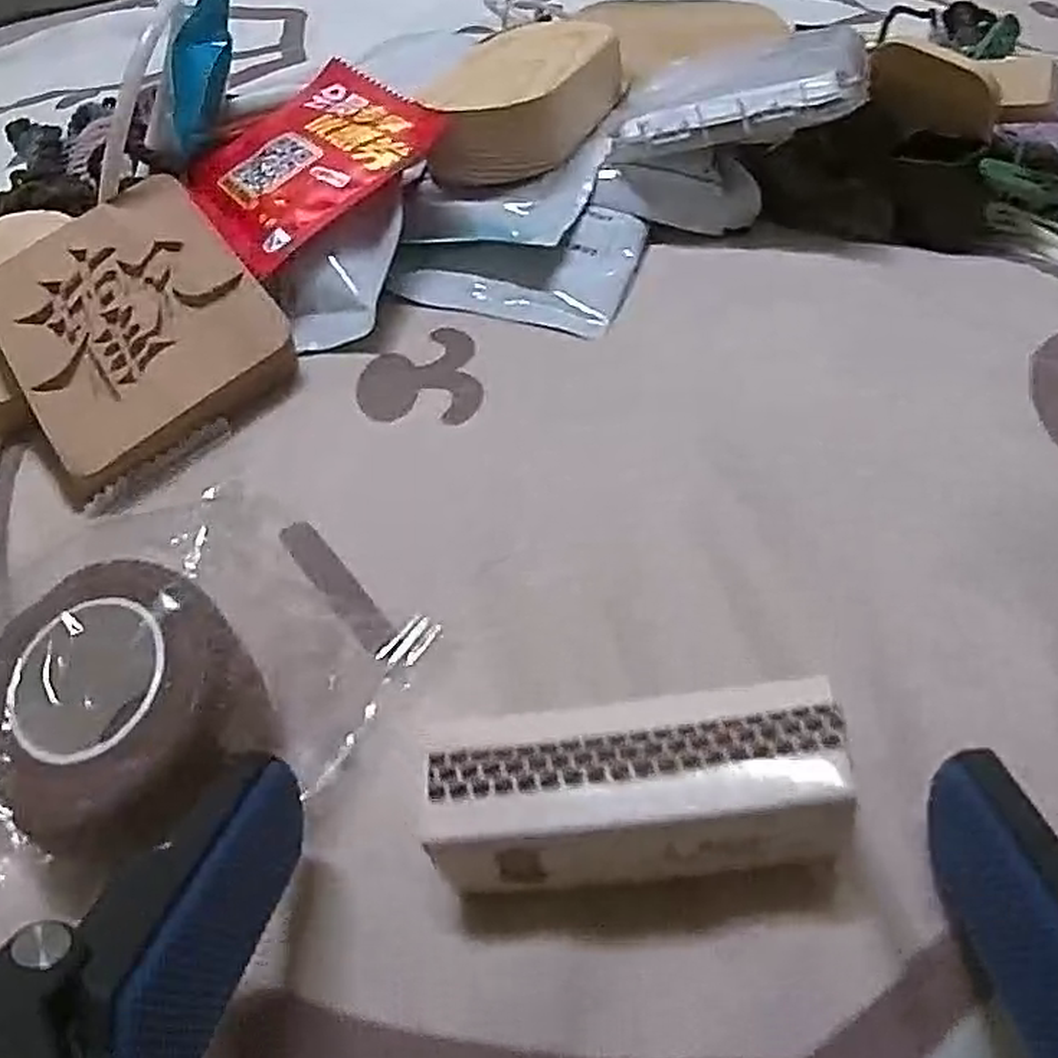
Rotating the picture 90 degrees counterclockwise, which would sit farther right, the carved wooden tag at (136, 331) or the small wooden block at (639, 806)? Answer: the small wooden block
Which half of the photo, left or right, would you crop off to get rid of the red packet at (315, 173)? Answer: left
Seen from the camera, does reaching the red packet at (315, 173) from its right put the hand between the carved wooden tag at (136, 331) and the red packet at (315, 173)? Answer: no
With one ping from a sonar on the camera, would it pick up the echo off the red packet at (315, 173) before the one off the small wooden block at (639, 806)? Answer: no
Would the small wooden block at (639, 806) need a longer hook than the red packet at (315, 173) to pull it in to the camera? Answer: no
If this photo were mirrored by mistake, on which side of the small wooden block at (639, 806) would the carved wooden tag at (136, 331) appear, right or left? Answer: right
